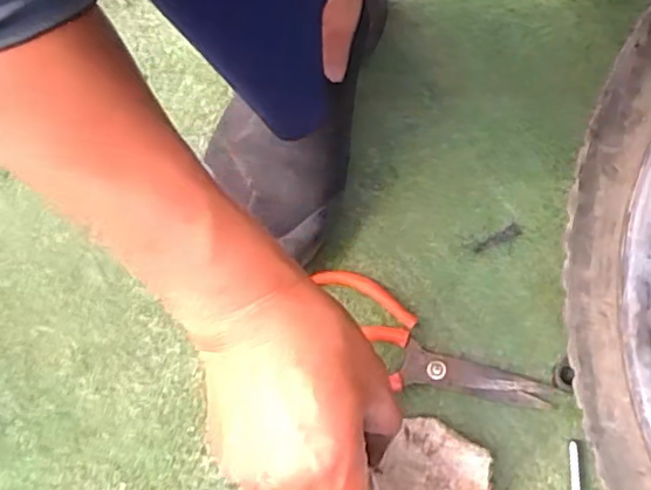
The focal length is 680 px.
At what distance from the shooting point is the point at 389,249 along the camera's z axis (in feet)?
1.636

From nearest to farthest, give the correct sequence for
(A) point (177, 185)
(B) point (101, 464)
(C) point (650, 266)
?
(A) point (177, 185)
(C) point (650, 266)
(B) point (101, 464)

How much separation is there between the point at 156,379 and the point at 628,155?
1.116 feet

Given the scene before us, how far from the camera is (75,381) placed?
1.652ft

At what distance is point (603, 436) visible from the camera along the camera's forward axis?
0.393 meters

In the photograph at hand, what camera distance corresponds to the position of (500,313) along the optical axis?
18.47 inches

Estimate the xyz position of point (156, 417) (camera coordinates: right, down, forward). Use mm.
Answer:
(-106, 111, 487)

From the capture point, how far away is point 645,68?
0.339m

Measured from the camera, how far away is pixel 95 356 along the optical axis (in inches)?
19.90

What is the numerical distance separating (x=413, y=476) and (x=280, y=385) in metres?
0.144

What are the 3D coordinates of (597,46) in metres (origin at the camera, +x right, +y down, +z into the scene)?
(0.228, -0.167, 0.530)

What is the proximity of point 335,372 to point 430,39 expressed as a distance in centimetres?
31.6

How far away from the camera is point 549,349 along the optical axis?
1.520 feet

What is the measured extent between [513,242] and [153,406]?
268mm

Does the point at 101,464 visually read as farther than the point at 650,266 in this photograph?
Yes

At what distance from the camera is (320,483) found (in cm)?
33.7

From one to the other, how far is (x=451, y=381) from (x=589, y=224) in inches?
5.64

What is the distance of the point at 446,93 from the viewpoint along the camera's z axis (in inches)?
20.73

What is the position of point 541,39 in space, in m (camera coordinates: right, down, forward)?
(0.179, -0.171, 0.531)

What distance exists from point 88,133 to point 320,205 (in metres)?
0.194

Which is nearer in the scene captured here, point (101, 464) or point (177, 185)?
point (177, 185)

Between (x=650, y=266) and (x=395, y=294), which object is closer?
(x=650, y=266)

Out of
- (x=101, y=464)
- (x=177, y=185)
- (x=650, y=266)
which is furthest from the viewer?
(x=101, y=464)
